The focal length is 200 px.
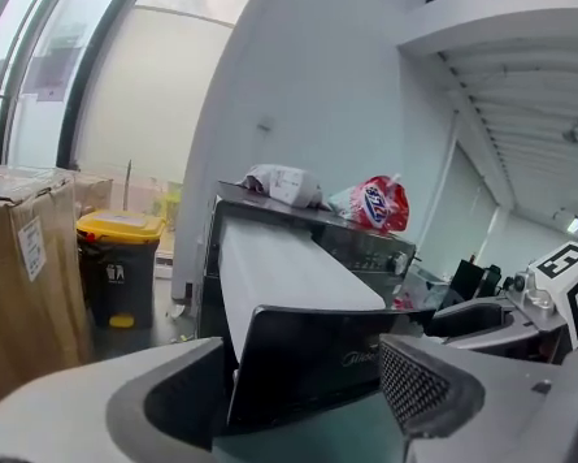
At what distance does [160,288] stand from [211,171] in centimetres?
88.7

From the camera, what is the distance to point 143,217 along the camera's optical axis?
34.86 inches

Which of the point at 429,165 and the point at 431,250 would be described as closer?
the point at 429,165

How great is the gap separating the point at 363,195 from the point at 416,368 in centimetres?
62.2

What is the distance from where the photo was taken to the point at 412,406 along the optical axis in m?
0.060

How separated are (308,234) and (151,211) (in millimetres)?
1344

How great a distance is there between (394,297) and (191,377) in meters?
0.660

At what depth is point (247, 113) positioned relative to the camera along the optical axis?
106.2 cm

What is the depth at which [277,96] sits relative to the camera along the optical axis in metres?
1.085

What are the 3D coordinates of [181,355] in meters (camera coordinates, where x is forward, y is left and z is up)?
(0.080, 0.054, -0.060)

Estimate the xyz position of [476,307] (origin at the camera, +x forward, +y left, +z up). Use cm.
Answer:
(16.4, -22.0, -8.7)

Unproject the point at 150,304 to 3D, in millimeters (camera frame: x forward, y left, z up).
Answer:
(859, 722, -368)

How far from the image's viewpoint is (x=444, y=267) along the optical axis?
2.740 metres

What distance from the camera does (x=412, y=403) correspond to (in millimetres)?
61

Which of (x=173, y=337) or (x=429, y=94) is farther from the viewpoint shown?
(x=429, y=94)

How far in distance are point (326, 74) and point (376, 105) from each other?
47.5 centimetres

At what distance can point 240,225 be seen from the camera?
0.311 m

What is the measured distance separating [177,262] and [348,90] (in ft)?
5.412

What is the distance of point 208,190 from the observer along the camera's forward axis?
3.601 feet

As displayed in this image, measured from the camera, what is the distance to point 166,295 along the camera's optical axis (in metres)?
1.172

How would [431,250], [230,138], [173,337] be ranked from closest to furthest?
[173,337] < [230,138] < [431,250]

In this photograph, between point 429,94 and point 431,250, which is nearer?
point 429,94

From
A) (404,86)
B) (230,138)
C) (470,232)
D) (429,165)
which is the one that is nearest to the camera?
(230,138)
